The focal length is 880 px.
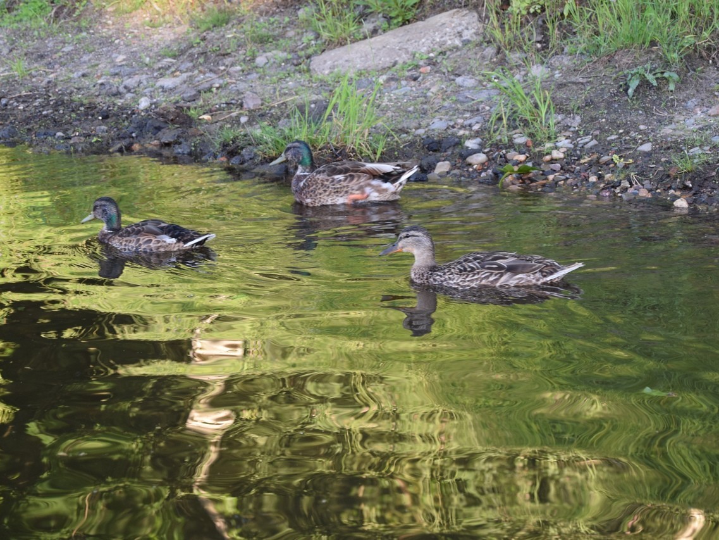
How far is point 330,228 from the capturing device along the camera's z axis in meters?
9.31

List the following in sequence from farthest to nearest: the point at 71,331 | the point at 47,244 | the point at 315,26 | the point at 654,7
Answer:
the point at 315,26 > the point at 654,7 > the point at 47,244 > the point at 71,331

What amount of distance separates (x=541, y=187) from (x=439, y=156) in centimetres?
168

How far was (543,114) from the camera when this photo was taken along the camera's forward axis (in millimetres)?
11102

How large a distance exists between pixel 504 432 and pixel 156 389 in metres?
2.03

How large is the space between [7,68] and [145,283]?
1165 centimetres

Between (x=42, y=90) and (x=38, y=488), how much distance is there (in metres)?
13.1

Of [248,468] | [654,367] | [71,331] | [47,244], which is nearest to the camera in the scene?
[248,468]

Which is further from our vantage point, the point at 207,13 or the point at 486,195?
the point at 207,13

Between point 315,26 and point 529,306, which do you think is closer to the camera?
point 529,306

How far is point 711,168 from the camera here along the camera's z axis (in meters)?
9.63

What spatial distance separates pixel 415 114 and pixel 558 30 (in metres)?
2.65

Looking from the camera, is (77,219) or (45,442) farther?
(77,219)

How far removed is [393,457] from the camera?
14.1 ft

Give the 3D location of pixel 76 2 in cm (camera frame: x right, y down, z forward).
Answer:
(-623, -588, 1944)

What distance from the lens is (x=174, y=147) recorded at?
13229mm

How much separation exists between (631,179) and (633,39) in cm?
287

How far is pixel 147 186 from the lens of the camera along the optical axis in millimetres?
11157

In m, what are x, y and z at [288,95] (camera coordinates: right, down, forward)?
(-1.09, -2.69, 13.57)

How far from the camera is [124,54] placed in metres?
16.8

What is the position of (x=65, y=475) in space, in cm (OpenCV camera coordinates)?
(-141, 99, 423)

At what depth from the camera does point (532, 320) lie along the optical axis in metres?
6.10

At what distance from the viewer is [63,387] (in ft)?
17.0
